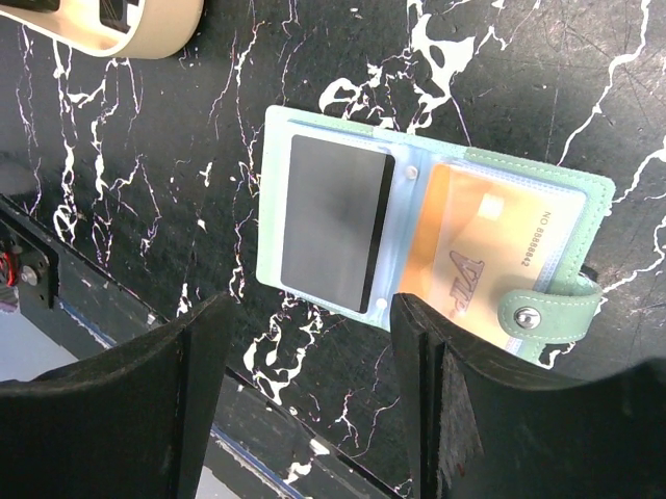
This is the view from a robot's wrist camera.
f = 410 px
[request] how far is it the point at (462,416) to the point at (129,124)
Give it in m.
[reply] 0.269 m
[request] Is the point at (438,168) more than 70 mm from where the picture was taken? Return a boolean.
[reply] true
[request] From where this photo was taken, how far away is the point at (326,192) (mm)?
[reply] 205 mm
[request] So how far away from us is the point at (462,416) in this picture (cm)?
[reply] 7.6 cm
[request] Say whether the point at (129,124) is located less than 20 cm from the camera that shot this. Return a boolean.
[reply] false
